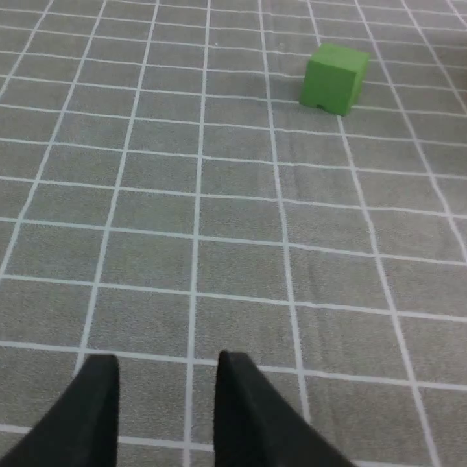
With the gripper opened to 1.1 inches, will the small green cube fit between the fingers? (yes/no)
no
